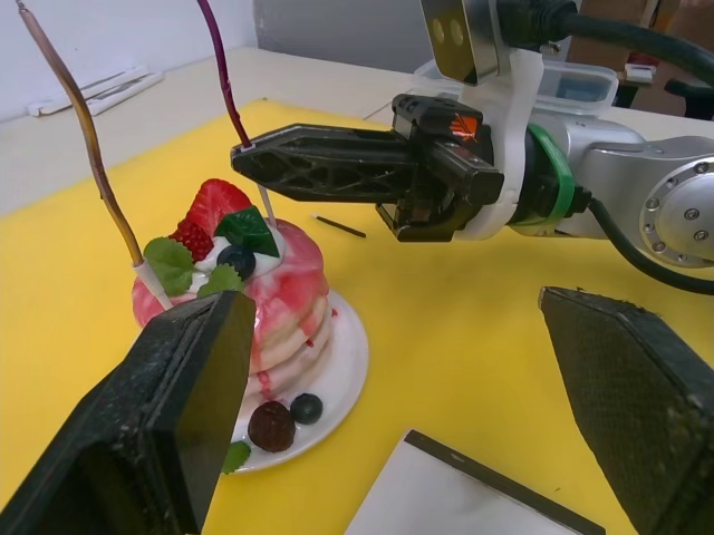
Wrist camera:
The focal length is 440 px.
From the lens, the short dark match near <338, 225> is about 13.2 inches away.
Looking at the spot at <384, 431> and the spot at <507, 135>, the one further back is the spot at <384, 431>.
From the viewpoint of this photo, the spot at <216, 272> is 6.6 inches away.
A string stretched from the spot at <384, 431> to the spot at <216, 272> would measure 4.3 inches.
By my estimate, the spot at <591, 33> is 5.5 inches from the camera.
